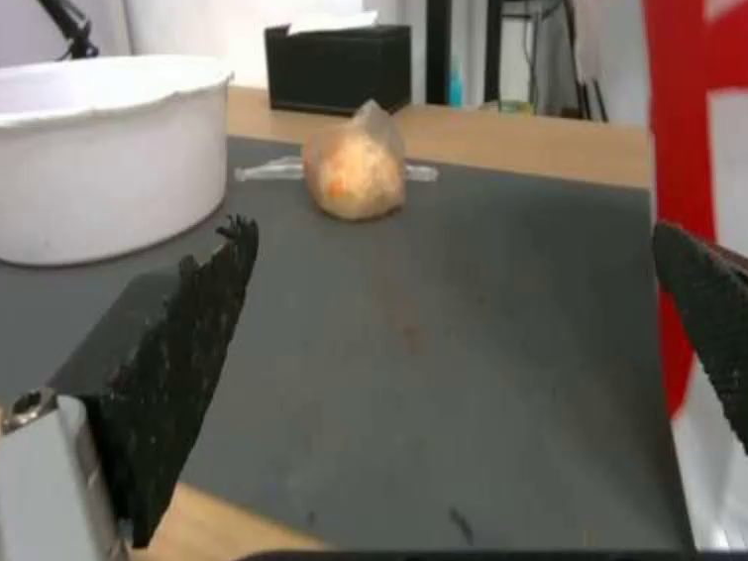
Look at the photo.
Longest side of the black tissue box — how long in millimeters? around 225 mm
